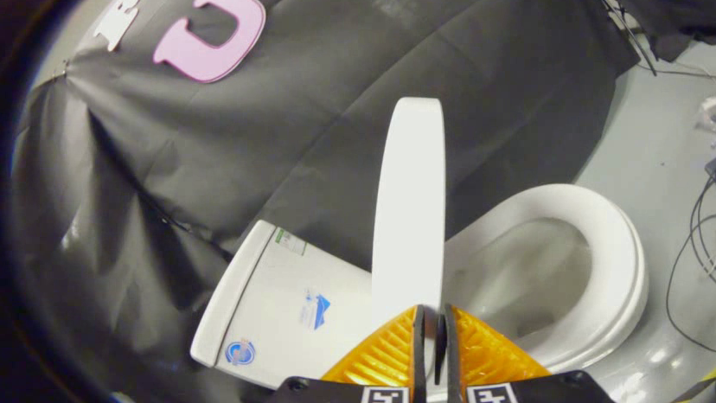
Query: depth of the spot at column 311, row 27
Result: Looks like 53.9 centimeters.
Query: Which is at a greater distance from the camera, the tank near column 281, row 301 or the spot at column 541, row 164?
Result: The spot at column 541, row 164, it's more distant.
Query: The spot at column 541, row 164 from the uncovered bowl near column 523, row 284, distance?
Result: I'd say 45.8 centimeters.
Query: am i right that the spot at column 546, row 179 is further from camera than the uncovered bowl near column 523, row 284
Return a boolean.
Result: true
